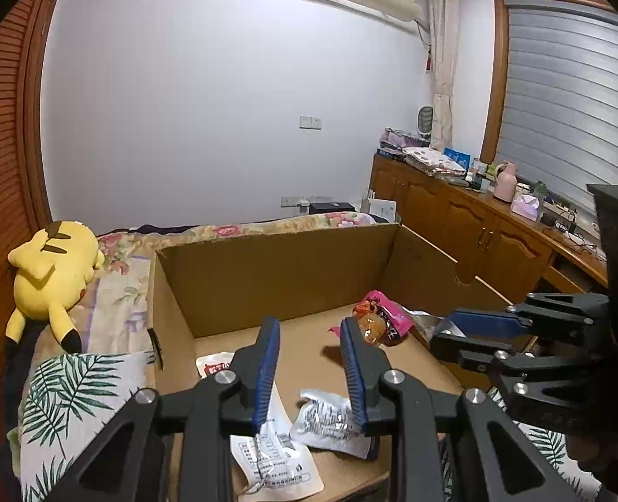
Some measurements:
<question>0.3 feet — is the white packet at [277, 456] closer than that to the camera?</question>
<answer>no</answer>
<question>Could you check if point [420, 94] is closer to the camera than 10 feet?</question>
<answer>yes</answer>
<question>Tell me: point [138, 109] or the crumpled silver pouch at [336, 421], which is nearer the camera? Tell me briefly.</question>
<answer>The crumpled silver pouch at [336, 421], it seems.</answer>
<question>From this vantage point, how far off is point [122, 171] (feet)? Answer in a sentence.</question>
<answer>The depth is 4.6 feet.</answer>
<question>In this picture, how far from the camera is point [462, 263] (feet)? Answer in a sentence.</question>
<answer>Point [462, 263] sits about 4.7 feet away.</answer>
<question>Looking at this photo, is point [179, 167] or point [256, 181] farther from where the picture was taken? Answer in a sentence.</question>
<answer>Point [256, 181] is the farther one.</answer>
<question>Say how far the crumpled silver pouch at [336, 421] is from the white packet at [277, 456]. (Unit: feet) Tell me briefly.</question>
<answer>Roughly 0.2 feet in a straight line.</answer>
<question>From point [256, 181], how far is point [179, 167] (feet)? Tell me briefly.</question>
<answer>Looks like 1.8 feet.</answer>
